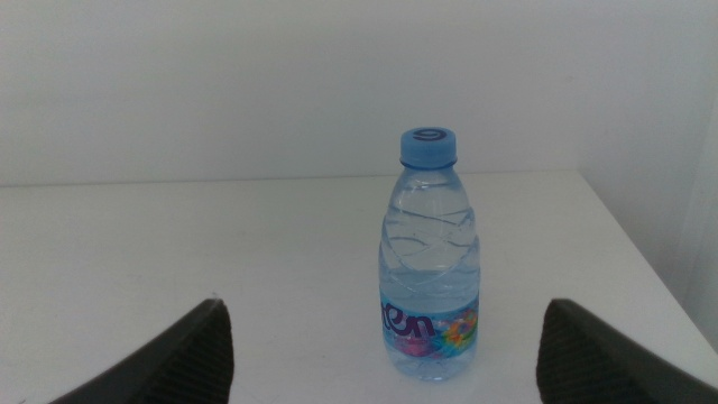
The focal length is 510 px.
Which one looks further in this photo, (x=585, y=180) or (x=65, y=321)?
(x=585, y=180)

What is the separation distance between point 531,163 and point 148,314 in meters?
0.458

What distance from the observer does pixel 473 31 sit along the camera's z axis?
0.552 metres

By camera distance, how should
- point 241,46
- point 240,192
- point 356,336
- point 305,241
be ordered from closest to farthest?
point 356,336, point 305,241, point 241,46, point 240,192

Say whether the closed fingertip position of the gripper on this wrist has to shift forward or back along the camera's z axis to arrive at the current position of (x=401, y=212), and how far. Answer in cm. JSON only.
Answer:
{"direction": "forward", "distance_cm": 18.0}

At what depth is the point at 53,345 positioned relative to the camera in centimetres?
38.8

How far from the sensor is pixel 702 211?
0.602m

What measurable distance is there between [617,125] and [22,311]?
633mm

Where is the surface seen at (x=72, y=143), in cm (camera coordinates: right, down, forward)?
(-35.4, -7.8, 64.6)

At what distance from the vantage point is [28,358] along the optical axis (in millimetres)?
375

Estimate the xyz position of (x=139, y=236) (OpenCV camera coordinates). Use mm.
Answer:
(-225, 33, 538)

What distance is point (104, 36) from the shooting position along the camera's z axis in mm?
579

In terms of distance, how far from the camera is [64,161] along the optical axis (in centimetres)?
65.9

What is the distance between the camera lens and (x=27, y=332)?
40.2cm

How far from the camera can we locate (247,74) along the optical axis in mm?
589

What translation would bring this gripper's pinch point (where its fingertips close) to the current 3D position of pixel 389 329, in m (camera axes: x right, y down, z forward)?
(0.017, 0.048, 0.208)

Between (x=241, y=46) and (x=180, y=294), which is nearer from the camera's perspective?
(x=180, y=294)

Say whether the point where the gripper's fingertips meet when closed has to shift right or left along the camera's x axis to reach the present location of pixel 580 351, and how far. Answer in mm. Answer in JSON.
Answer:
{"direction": "right", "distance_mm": 36}

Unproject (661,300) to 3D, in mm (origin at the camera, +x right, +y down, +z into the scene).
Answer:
(240, 74, 395)

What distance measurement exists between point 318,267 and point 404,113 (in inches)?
9.19

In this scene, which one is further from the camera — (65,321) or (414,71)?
(414,71)

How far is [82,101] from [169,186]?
143mm

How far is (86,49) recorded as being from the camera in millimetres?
587

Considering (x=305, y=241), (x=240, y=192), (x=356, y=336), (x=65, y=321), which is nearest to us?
(x=356, y=336)

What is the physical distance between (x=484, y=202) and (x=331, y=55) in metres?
0.237

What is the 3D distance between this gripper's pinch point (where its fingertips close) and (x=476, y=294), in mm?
215

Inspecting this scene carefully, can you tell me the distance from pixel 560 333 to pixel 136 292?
414 mm
